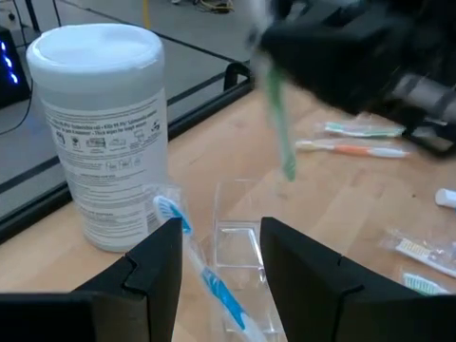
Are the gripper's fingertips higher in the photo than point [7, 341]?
yes
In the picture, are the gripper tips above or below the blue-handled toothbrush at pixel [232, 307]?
above
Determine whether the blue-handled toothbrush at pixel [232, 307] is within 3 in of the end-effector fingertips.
no
